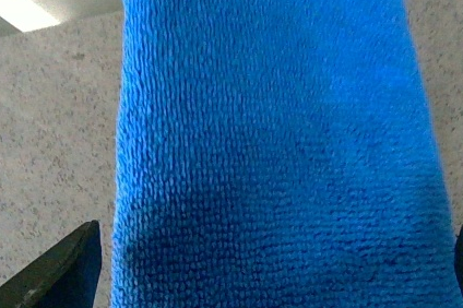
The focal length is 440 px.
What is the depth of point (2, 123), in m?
0.384
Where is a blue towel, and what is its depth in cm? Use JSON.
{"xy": [266, 131], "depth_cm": 12.0}
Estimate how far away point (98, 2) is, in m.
0.421
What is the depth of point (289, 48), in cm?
13.5
